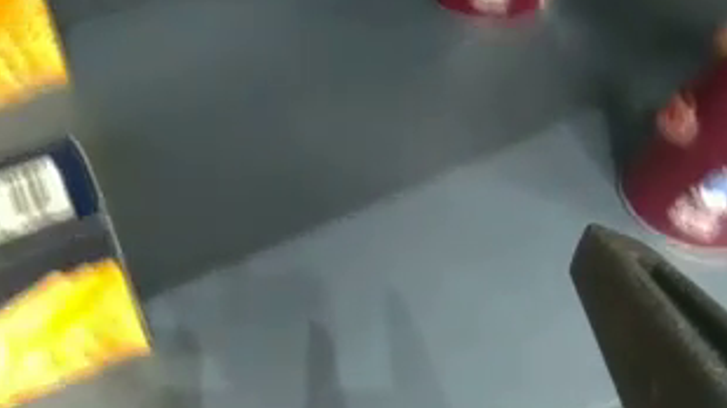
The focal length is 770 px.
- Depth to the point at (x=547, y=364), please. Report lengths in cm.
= 32.4
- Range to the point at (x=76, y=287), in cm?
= 23.5
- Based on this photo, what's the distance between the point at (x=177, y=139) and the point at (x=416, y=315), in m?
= 0.137
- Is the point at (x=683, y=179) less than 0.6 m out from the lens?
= Yep.
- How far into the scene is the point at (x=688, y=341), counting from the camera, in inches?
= 4.0
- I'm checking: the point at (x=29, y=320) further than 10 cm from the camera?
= Yep.
